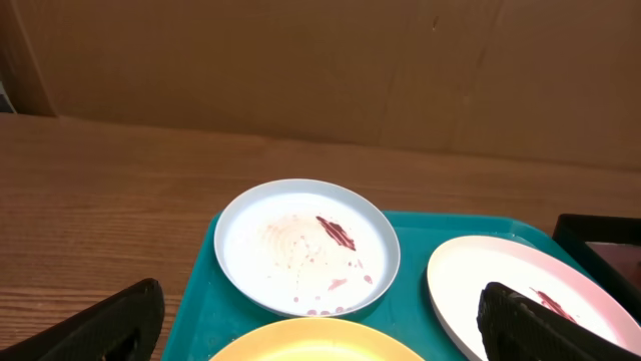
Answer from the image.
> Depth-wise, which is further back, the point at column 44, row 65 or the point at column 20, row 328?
point at column 44, row 65
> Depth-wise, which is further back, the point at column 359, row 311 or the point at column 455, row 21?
point at column 455, row 21
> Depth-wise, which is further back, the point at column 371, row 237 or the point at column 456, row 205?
point at column 456, row 205
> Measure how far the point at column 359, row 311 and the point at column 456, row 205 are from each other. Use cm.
26.2
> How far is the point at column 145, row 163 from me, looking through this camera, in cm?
45.6
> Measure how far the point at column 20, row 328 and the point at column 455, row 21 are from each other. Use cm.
62.7
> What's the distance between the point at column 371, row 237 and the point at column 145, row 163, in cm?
33.0
